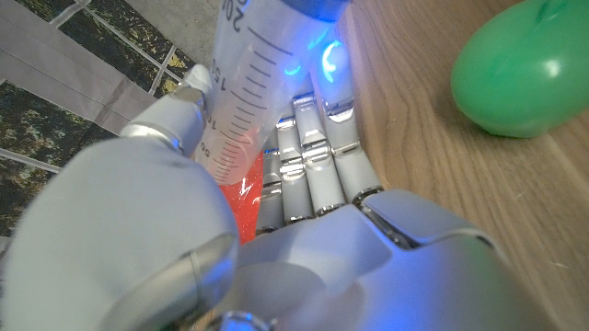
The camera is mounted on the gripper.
Query: Work out how far pixel [178, 62] is from the camera's viewpoint.
1) 104.6 centimeters 2) 67.7 centimeters 3) 249.7 centimeters 4) 161.6 centimeters
Result: 2)
Query: Distance of pixel [394, 116] from the lens?
1) 35.8 centimeters 2) 22.0 centimeters
Result: 2)
Query: Distance from pixel [178, 62] to pixel [515, 96]?
1) 172.3 centimeters 2) 37.3 centimeters 3) 17.3 centimeters 4) 80.1 centimeters
Result: 4)
Query: Let me know the depth of pixel [383, 175].
1) 9.0 centimeters 2) 19.8 centimeters 3) 4.1 centimeters
Result: 2)
